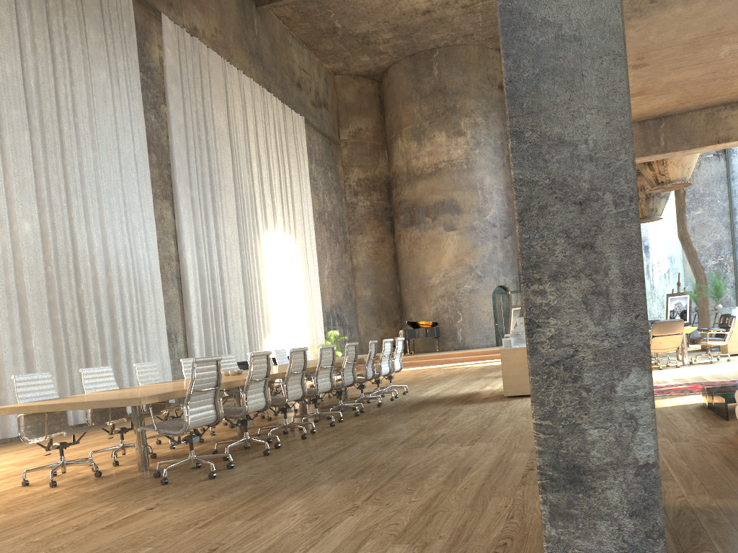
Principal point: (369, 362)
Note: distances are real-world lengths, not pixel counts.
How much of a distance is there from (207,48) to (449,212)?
10.8 meters

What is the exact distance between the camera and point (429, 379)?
14.7 meters

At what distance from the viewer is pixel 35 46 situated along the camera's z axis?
10531 mm

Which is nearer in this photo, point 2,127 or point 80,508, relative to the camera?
point 80,508

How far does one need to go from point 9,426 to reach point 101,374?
3.64 m

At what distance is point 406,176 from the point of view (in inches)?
965

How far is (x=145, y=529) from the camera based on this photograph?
390 centimetres

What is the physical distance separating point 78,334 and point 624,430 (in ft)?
34.1

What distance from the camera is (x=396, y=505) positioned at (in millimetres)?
3917

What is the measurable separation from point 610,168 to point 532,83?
17.5 inches

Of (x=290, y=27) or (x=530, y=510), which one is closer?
(x=530, y=510)

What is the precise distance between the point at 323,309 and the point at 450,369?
6150 millimetres

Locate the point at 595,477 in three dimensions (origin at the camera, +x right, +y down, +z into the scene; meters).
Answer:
(0.87, 0.45, 2.44)

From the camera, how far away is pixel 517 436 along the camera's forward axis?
234 inches

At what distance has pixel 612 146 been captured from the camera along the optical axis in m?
2.35

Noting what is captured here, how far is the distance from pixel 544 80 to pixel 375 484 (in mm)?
2952

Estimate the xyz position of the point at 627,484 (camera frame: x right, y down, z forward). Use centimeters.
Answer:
(98, 47, 240)

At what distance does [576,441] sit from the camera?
2451 mm

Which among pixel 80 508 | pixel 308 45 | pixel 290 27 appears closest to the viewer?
pixel 80 508

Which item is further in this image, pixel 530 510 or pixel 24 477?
pixel 24 477

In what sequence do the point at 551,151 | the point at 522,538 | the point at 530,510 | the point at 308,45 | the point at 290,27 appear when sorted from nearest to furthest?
the point at 551,151 < the point at 522,538 < the point at 530,510 < the point at 290,27 < the point at 308,45

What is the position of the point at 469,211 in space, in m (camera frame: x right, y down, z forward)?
(3.74, -5.61, 23.54)

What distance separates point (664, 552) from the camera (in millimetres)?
2378
